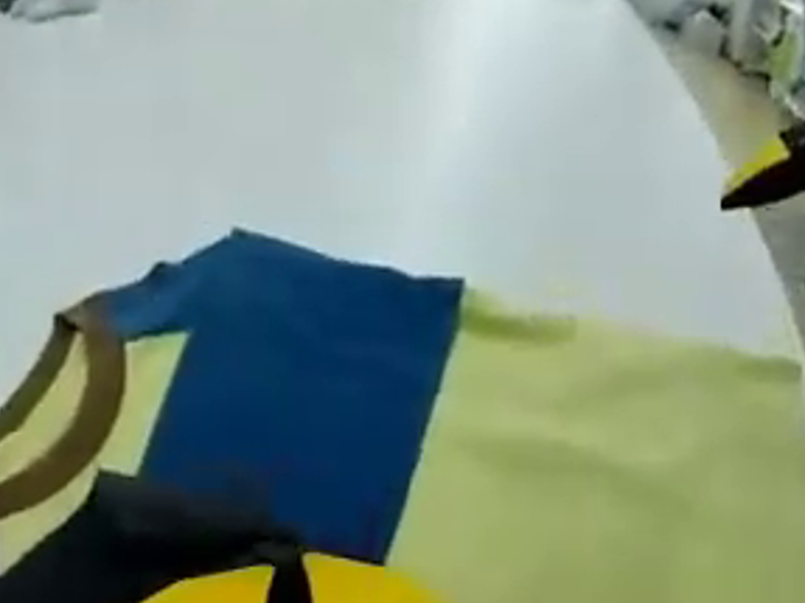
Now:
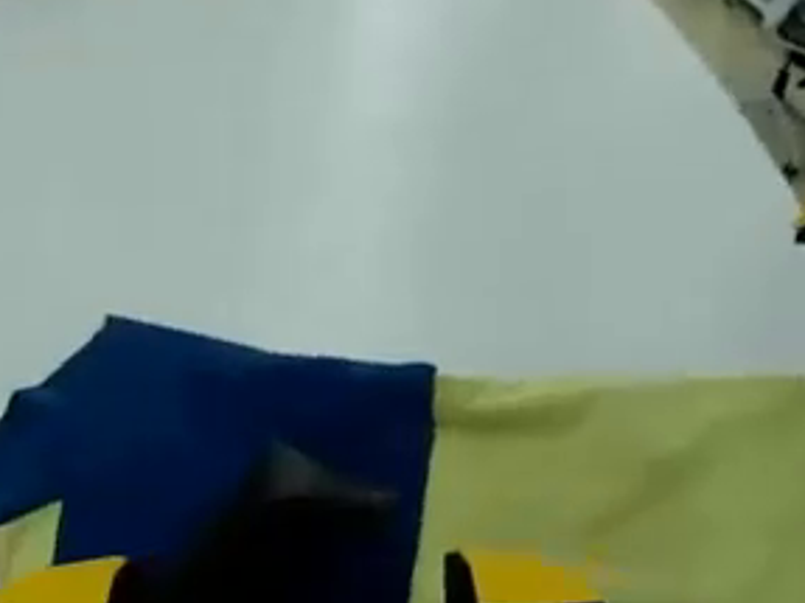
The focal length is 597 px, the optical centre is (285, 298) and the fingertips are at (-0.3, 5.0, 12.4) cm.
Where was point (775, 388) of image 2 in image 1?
[722, 353]
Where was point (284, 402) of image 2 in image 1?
[356, 290]
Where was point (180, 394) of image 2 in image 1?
[285, 277]
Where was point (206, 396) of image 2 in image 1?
[302, 282]
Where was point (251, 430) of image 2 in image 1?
[332, 303]
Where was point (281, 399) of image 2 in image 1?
[354, 289]
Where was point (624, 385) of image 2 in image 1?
[602, 322]
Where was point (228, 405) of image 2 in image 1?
[316, 288]
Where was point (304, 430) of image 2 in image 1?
[370, 307]
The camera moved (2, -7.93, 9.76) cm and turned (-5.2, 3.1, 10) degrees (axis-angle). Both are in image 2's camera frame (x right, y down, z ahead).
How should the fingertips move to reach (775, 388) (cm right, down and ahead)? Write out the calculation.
Match in image 1: (722, 353)
Lens distortion: too large to triangulate
Estimated depth: about 20.3 cm
Right of the camera: about 22.5 cm
Down from the camera: about 4.2 cm
Offset = (right, down, depth) - fingertips = (22.5, 4.2, 20.3) - (-0.3, 5.0, 12.4) = (22.8, -0.8, 7.9) cm
Between the fingers? no
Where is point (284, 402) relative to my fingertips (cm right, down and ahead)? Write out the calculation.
Match in image 1: (356, 290)
Lens distortion: small
Corrected for the turn = (356, 290) rotated by (5.2, -3.1, -10) degrees = (317, 227)
Parallax in y = 227 - 402 = -175 px
Pixels from centre = 227 - 298 = -71 px
Depth = (focal length * move down - pixels from centre * move ahead) / parallax = (597 * (-7.93) - (-71) * 9.76) / (-175) = (-4734.21 - (-692.96)) / (-175) = -4041.25 / (-175) = 23.1 cm
Right of the camera = (x - centre x) * depth / focal length = (284 - 285) * 23.1 / 597 = 0.0 cm
Down from the camera = (y - centre y) * depth / focal length = (402 - 298) * 23.1 / 597 = 4.0 cm
Offset = (right, down, depth) - fingertips = (0.0, 4.0, 23.1) - (-0.3, 5.0, 12.4) = (0.3, -1.0, 10.7) cm
Between the fingers? no
